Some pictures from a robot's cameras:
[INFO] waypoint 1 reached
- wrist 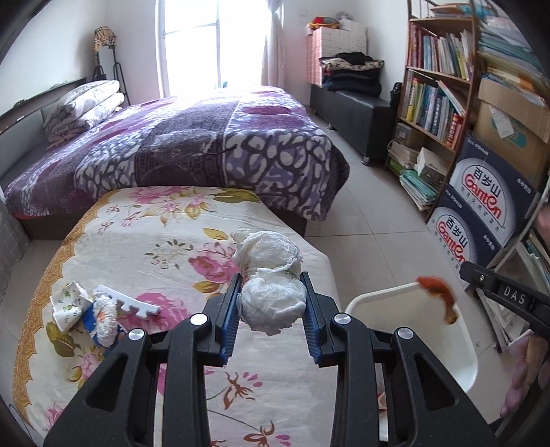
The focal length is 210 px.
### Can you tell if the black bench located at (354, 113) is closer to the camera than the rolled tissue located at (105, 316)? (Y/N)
N

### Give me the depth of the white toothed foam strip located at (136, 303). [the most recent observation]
9.7in

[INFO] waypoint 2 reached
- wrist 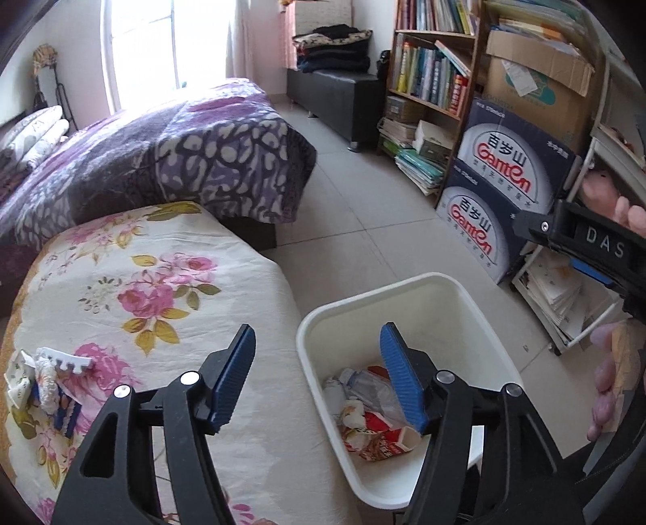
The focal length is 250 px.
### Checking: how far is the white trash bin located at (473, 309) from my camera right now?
10.6in

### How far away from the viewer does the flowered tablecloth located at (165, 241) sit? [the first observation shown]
13.7in

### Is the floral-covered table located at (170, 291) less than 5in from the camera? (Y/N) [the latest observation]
N

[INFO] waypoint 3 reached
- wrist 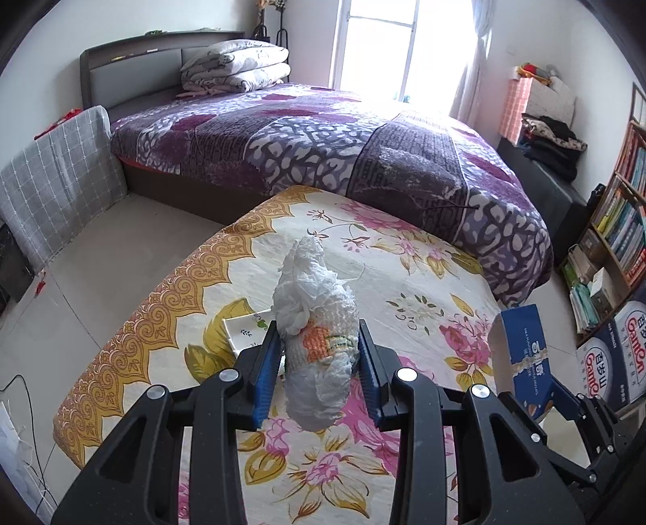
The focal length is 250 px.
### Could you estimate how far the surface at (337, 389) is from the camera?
3.7in

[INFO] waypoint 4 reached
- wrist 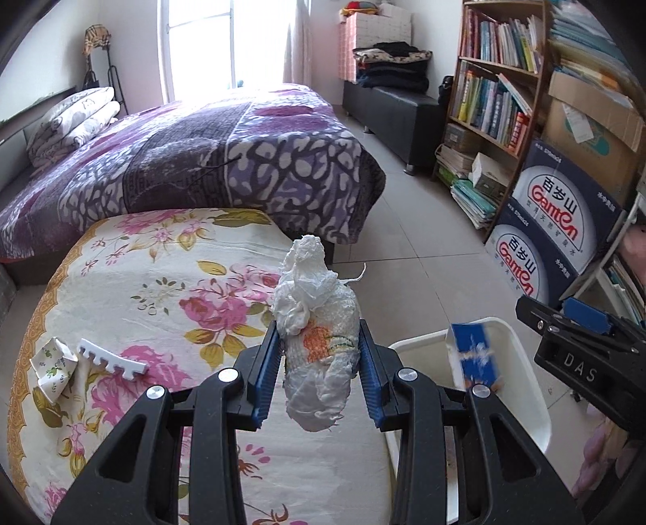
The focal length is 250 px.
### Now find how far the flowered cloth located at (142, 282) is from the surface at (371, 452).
14.3in

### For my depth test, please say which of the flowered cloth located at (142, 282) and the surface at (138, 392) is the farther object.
the flowered cloth located at (142, 282)

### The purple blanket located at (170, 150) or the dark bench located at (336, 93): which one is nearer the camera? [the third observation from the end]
the purple blanket

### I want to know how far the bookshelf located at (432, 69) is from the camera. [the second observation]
26.0in

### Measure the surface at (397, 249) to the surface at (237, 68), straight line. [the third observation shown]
59.0in

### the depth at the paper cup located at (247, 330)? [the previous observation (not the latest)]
10.5in

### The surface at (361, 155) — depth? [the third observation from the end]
45.9in

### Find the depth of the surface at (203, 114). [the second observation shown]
20.1in

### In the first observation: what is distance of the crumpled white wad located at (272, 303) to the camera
3.5in

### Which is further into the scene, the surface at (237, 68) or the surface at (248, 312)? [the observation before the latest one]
the surface at (237, 68)

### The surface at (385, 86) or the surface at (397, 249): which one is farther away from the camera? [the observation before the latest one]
the surface at (385, 86)

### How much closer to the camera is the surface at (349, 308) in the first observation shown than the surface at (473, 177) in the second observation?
14.4in

